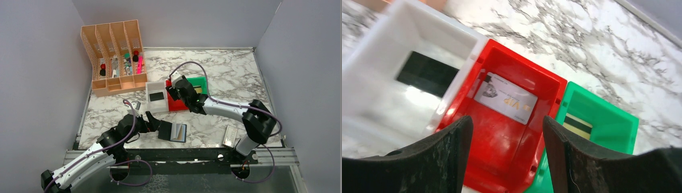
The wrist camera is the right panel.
Measured from the fingertips, the red tray at (x=526, y=65) is 10.0 cm away.
Lining my fingers up with the white card at (x=505, y=98) takes a sideways move of 0.6 cm left.
Along the tool axis, the white card at (x=505, y=98) sits beyond the tool tip by 10.1 cm.
